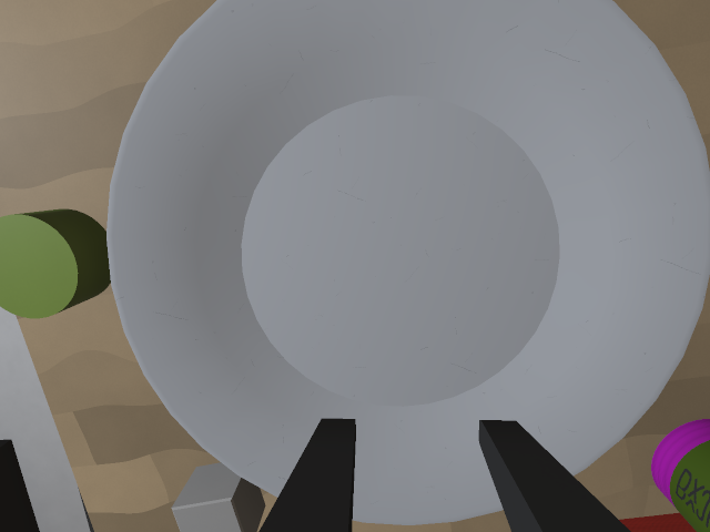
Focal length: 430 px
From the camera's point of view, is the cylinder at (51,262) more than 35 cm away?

nope

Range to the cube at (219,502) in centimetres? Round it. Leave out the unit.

21

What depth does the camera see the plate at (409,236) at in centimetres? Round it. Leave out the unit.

21

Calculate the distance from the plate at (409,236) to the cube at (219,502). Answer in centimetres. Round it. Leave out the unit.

16

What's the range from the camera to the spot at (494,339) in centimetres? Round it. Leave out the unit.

21

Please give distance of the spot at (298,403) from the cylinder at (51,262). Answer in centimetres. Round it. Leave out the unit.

13

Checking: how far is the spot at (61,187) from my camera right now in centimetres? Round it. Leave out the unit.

21

